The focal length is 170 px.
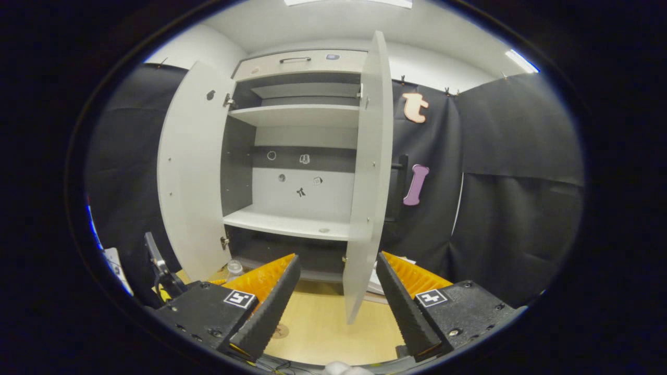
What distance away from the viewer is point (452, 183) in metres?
0.941

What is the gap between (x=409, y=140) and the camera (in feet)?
3.191

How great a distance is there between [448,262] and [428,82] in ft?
5.252

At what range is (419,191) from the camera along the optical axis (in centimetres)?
100.6

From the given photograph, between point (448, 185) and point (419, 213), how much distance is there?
0.312 metres

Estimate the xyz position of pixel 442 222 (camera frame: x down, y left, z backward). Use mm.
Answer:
(252, -771, -990)

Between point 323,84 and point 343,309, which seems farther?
point 323,84

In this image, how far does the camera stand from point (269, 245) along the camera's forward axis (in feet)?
2.463

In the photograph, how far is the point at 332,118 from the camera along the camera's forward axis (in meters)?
0.557

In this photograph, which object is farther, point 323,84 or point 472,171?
point 472,171

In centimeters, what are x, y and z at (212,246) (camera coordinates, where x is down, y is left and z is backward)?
(21.4, 42.1, -43.4)

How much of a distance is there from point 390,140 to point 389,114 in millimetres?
46

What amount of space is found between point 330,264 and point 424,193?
2.582ft

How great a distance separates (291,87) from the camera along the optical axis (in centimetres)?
55.7

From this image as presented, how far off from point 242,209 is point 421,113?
4.162ft

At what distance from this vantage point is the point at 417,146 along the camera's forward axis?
38.06 inches

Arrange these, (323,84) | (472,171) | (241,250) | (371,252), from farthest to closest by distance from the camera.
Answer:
(472,171) → (241,250) → (323,84) → (371,252)

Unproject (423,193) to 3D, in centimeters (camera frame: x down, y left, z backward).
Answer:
(1.6, -59.8, -100.3)

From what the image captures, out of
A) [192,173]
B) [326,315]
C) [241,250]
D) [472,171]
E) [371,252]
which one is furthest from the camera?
[472,171]

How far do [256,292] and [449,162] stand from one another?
1.230 meters

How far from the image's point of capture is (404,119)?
0.956 metres

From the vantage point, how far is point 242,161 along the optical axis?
2.099 feet
